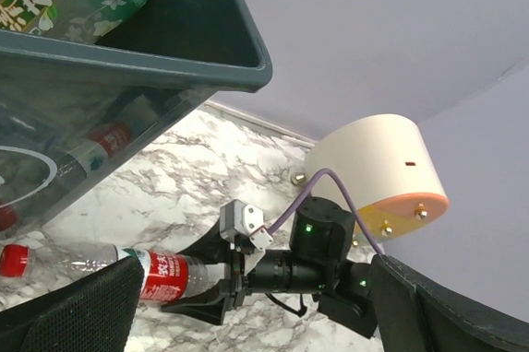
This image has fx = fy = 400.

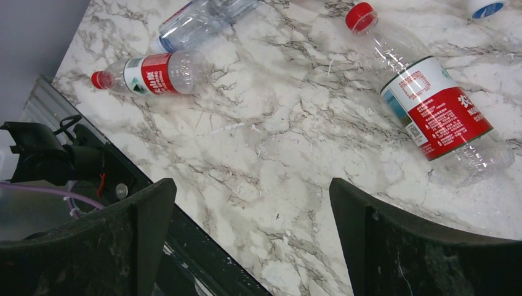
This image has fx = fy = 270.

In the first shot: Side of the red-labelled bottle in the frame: left.
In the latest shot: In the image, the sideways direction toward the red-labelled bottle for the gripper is right.
